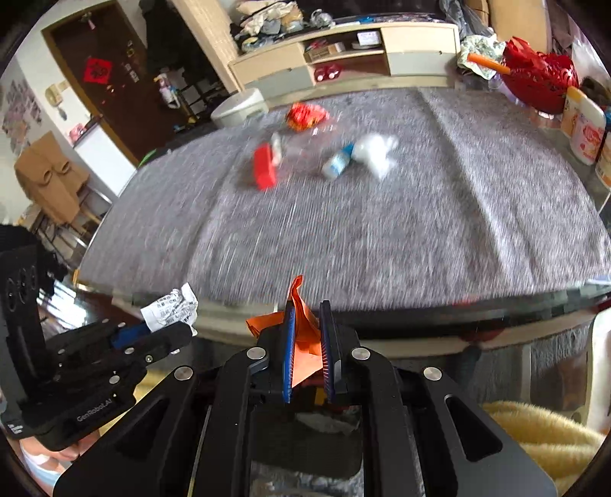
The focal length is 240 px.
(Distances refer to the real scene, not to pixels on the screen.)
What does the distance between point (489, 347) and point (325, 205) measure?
0.456 metres

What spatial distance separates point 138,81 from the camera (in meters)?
1.465

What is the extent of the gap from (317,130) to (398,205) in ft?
0.641

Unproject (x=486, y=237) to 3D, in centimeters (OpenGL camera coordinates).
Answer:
(15.2, 1.2, -15.3)

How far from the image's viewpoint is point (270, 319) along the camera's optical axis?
0.402ft

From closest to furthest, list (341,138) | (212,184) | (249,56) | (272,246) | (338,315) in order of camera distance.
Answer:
(338,315), (272,246), (341,138), (212,184), (249,56)

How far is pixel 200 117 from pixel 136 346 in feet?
7.741

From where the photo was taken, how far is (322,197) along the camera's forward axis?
24.0 cm

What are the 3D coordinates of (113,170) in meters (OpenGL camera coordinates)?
(-1.478, 0.625, -1.279)

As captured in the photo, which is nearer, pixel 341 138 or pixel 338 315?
pixel 338 315

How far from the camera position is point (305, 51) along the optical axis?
1095 mm

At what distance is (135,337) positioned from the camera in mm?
130

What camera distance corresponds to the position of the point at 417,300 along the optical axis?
155 mm

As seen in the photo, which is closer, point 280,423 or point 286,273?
point 286,273

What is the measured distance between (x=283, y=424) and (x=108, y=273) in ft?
1.544

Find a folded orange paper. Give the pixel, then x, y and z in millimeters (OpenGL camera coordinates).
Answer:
[304, 329], at (0, -39, -114)

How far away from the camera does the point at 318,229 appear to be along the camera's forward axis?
8.63 inches

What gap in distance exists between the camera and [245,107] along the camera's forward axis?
1104 mm
